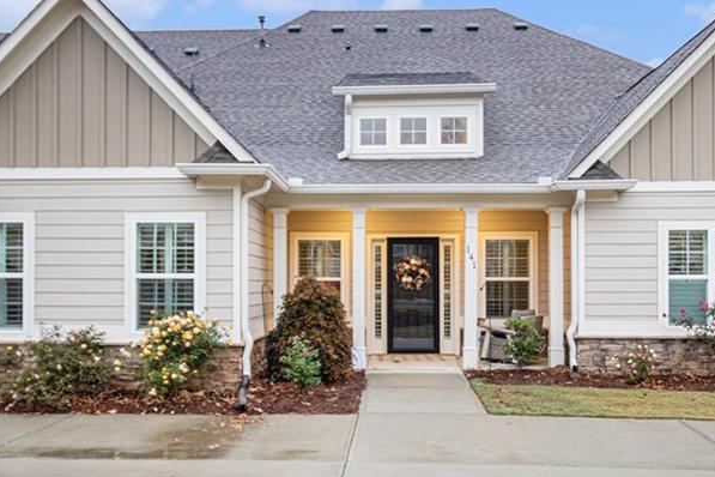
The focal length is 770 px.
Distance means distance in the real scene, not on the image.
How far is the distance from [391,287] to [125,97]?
19.3 feet

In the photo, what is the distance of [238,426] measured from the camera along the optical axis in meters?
8.64

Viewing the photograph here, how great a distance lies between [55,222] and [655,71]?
32.7ft

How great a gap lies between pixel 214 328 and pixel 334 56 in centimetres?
759

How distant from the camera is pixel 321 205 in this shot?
500 inches

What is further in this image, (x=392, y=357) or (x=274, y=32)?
(x=274, y=32)

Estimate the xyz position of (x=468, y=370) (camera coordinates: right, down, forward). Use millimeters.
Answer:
(1798, 2101, 12351)

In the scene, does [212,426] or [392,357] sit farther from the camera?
[392,357]

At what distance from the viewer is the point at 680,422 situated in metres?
8.66

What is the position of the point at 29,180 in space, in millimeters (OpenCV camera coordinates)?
(-4500, -825, 10917)

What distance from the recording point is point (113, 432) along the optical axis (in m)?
8.47

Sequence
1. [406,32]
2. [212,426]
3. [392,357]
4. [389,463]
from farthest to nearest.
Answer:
[406,32], [392,357], [212,426], [389,463]

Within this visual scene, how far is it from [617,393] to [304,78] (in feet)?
28.7

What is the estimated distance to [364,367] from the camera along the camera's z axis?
12557mm

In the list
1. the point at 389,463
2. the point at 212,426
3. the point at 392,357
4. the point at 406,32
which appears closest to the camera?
the point at 389,463

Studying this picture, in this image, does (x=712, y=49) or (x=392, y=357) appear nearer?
(x=712, y=49)

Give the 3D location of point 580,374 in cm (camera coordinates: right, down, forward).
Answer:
(333, 201, 1138)

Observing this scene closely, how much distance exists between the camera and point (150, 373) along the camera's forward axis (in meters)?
10.1

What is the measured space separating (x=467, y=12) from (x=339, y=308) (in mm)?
8914

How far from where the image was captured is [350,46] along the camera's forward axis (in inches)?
639

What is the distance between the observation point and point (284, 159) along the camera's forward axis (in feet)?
42.9

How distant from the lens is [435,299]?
559 inches

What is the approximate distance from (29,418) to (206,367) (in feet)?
7.08
